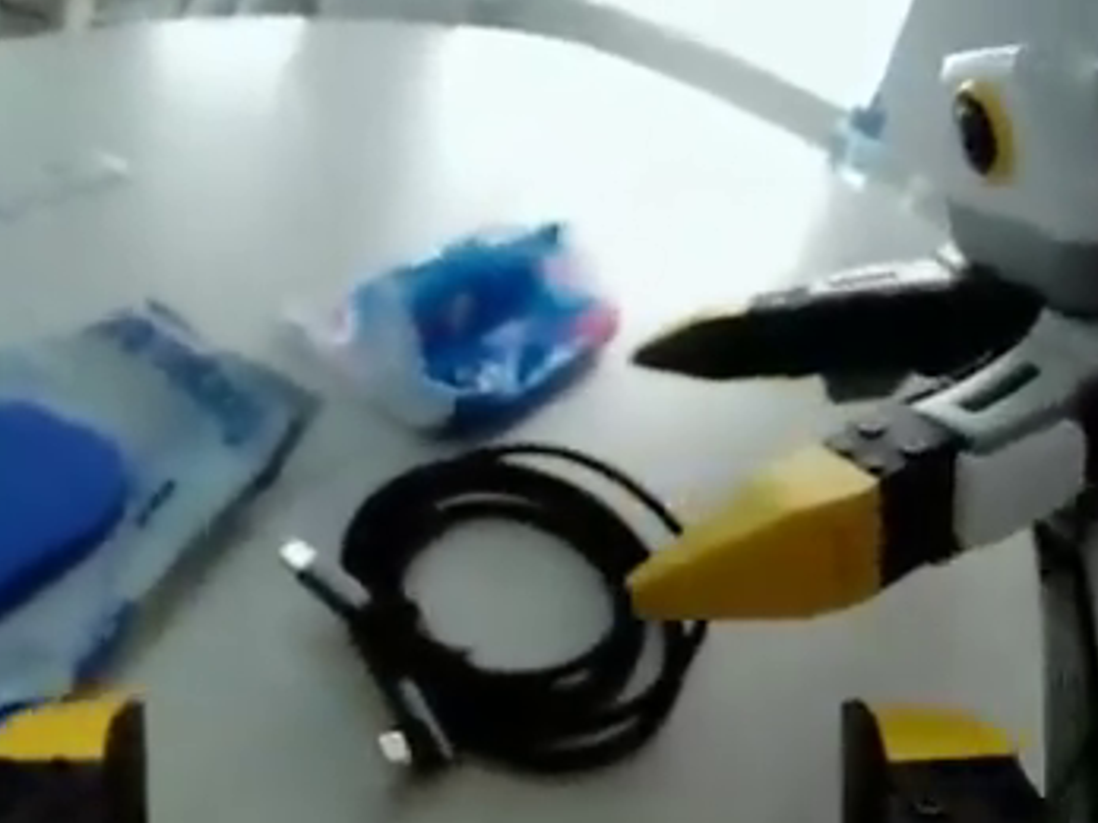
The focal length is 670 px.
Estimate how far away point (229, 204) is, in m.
0.352
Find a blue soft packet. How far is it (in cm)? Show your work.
Location: (457, 340)
Endpoints: (426, 261), (512, 419)
Span in pixels = sqrt((512 - 426)^2 + (419 - 261)^2) = 180 px
Actual span: about 6.9 cm
Distance from the camera = focal length * actual span / span in pixels = 670 * 6.9 / 180 = 25.7 cm
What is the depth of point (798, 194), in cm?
84.8
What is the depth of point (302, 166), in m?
0.423
